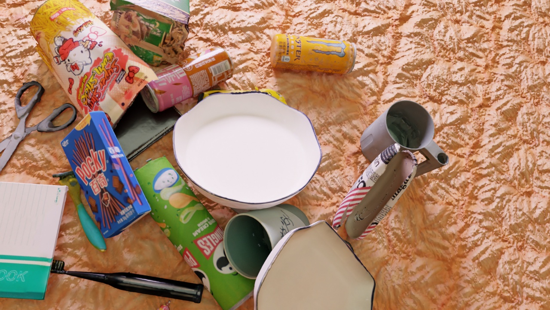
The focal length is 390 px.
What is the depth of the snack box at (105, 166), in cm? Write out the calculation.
Edge pixels: (78, 123), (128, 227)
True size ≈ 15.9 cm
Size in the image = √((128 − 78)² + (227 − 123)²) = 115 px
Depth = focal length × true size / size in the image = 390 × 15.9 / 115 = 53.9 cm
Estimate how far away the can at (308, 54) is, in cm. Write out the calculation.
Edge pixels: (270, 50), (355, 58)
True size ≈ 15.2 cm
Size in the image = √((355 − 270)² + (58 − 50)²) = 85 px
Depth = focal length × true size / size in the image = 390 × 15.2 / 85 = 69.7 cm
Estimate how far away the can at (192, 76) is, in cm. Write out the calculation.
Edge pixels: (143, 100), (231, 59)
True size ≈ 15.5 cm
Size in the image = √((231 − 143)² + (100 − 59)²) = 97 px
Depth = focal length × true size / size in the image = 390 × 15.5 / 97 = 62.3 cm
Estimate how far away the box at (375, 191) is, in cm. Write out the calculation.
Edge pixels: (410, 151), (348, 235)
True size ≈ 16.0 cm
Size in the image = √((410 − 348)² + (235 − 151)²) = 104 px
Depth = focal length × true size / size in the image = 390 × 16.0 / 104 = 60.0 cm
